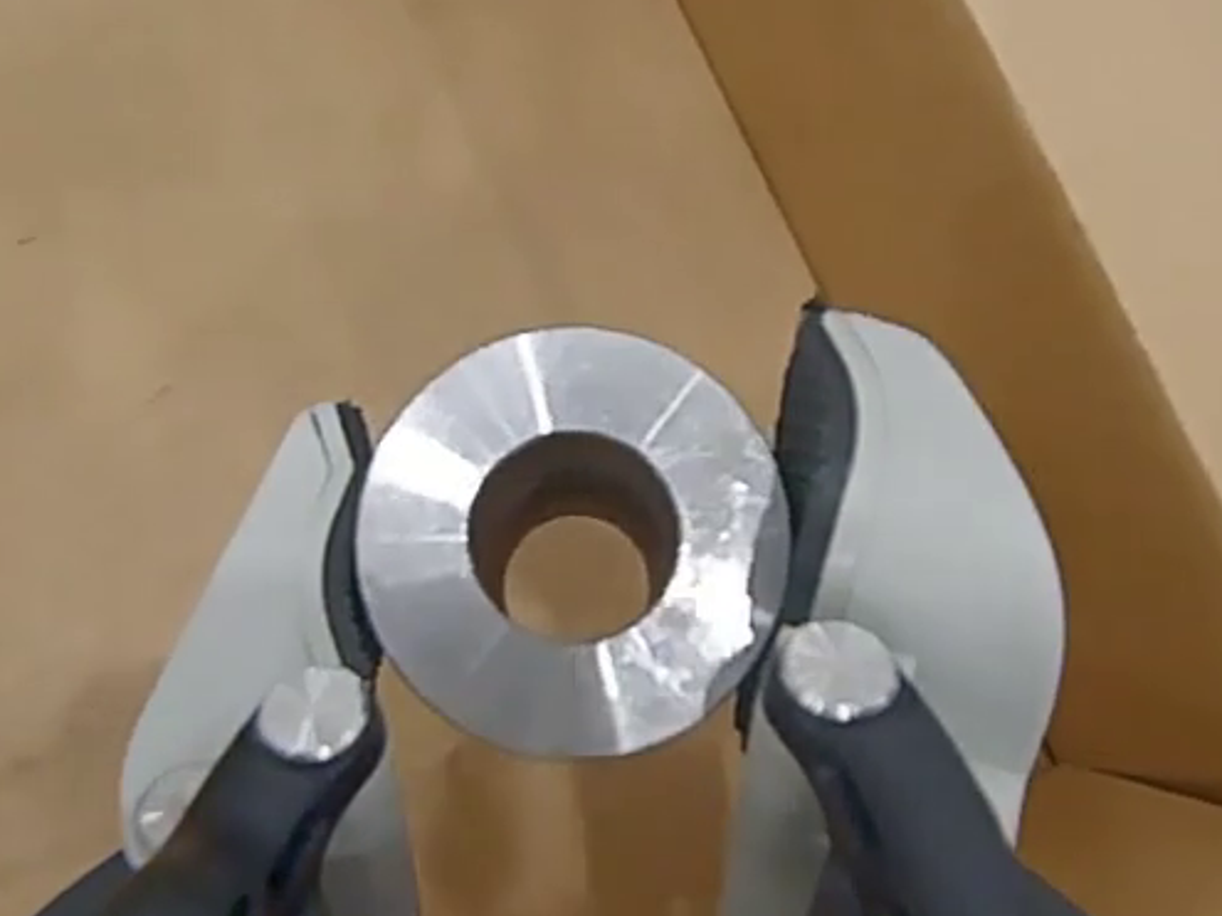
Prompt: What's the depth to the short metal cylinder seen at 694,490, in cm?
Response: 11.0 centimeters

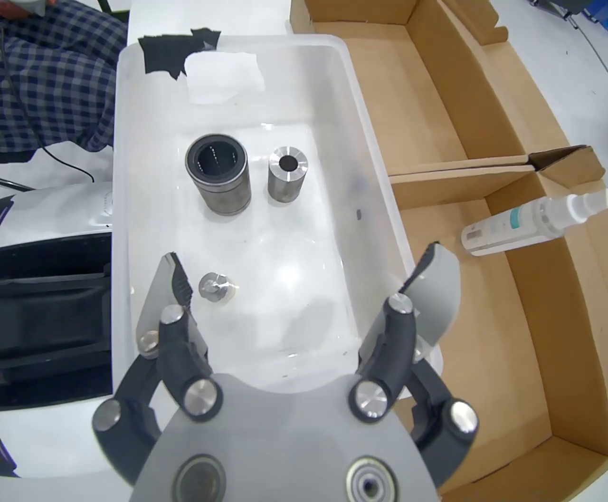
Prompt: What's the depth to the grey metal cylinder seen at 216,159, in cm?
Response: 21.6 centimeters

